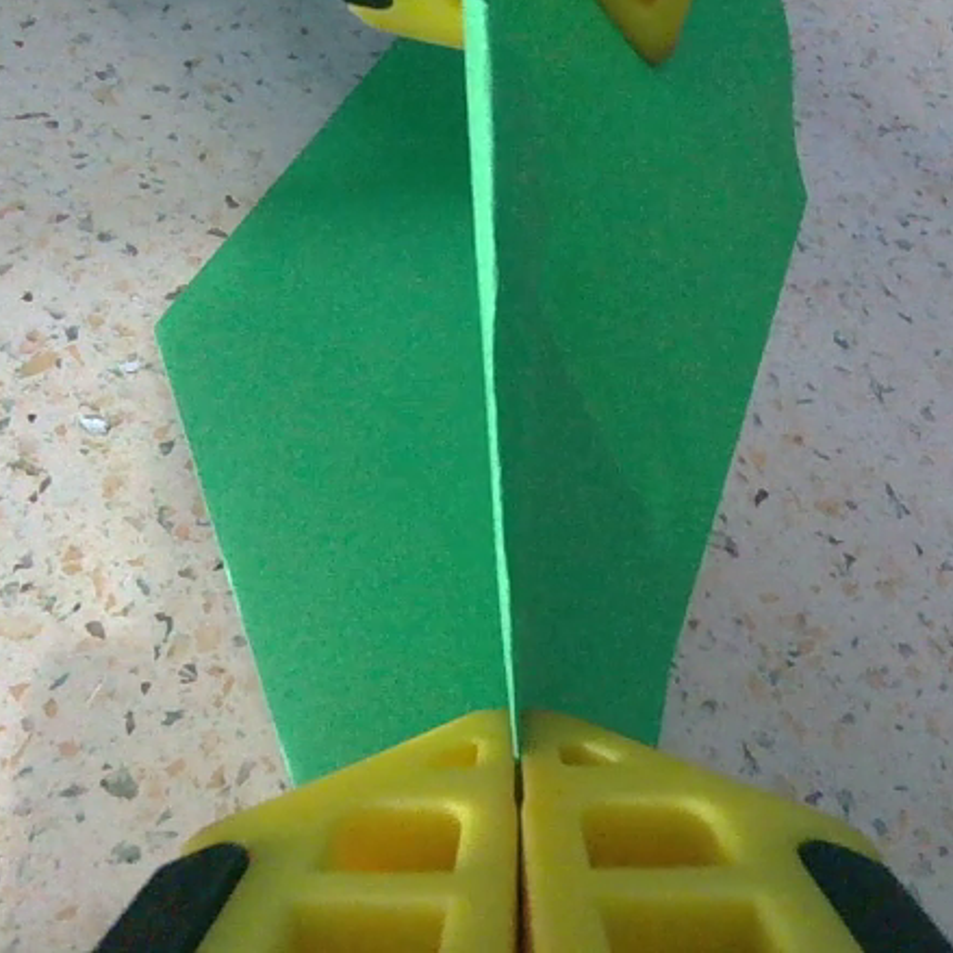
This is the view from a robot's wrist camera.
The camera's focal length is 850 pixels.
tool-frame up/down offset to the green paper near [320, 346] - up by 2.5 cm
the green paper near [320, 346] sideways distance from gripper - left by 3.2 cm
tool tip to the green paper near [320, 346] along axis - 6.3 cm
